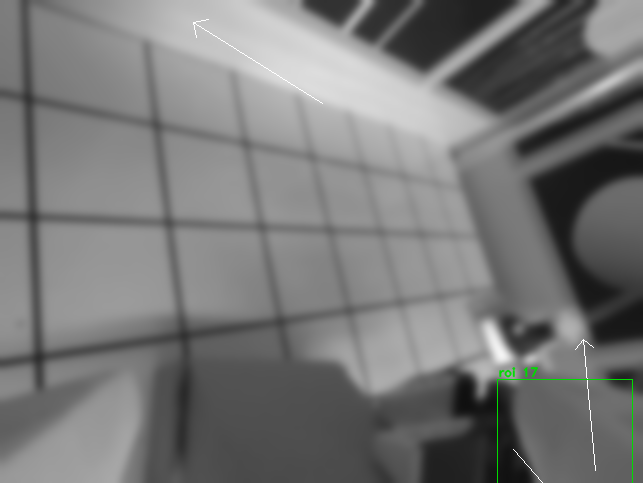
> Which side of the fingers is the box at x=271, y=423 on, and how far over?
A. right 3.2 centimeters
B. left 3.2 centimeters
B
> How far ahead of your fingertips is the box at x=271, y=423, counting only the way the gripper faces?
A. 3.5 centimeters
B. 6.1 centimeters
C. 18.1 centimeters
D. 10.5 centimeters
D
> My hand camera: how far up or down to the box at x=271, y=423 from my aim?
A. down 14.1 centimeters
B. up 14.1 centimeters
A
